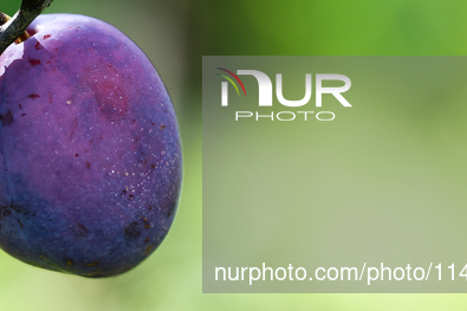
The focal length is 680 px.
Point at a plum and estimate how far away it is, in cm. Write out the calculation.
Position in the image: (69, 149)
Endpoints: (38, 17), (97, 274)
Span in pixels = √((97 − 38)² + (274 − 17)²) = 264 px
True span ≈ 4.8 cm
Depth = focal length × true span / span in pixels = 680 × 4.8 / 264 = 12.4 cm
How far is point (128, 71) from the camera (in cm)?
12.7
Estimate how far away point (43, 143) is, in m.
0.12
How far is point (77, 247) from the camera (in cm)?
12.7
